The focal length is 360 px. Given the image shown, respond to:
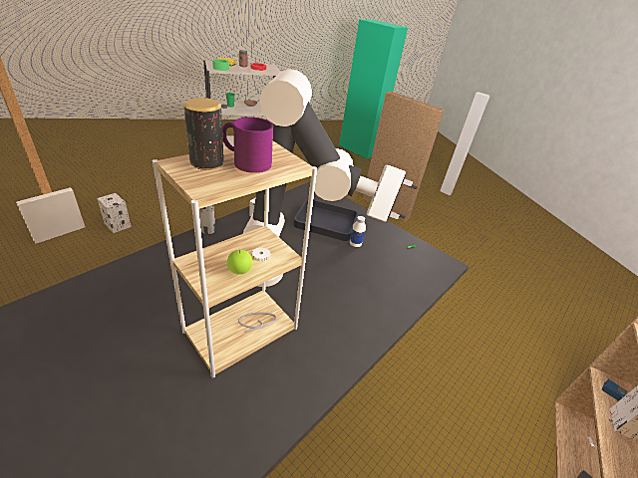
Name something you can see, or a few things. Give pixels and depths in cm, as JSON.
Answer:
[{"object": "tray", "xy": [327, 219], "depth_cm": 158.6}, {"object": "can", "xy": [204, 132], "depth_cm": 66.8}, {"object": "mug", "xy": [251, 143], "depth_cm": 69.3}]

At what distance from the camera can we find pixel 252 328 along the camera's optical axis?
106.3 cm

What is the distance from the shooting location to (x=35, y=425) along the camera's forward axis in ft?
2.656

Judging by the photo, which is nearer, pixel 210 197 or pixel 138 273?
pixel 210 197

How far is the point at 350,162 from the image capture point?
3.377 ft

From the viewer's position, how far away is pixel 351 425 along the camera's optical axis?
1.536 metres

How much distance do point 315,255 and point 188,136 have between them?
0.786m

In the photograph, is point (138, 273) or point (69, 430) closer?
point (69, 430)

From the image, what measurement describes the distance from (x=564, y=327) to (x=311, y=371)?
1868 mm

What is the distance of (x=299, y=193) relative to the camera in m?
1.738

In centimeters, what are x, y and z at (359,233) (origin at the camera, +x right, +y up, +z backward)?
(15.8, 2.1, -141.9)

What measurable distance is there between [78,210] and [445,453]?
7.873ft

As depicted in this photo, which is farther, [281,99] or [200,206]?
[281,99]

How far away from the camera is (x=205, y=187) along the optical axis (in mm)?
666

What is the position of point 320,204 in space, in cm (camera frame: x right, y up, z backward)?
(0.7, 15.6, -164.3)

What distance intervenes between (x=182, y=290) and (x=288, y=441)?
58.1 centimetres

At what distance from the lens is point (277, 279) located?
4.052ft

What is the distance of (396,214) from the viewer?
1.030 metres
